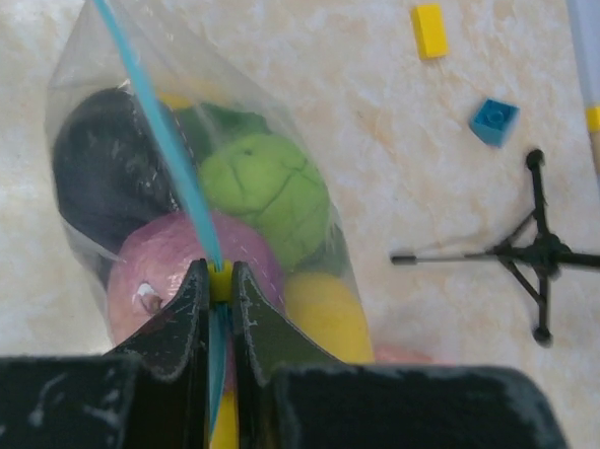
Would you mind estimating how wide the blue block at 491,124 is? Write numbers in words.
Thirty-five millimetres.

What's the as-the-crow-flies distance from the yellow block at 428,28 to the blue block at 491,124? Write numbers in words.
One hundred eleven millimetres.

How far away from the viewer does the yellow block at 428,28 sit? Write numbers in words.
Four hundred sixteen millimetres.

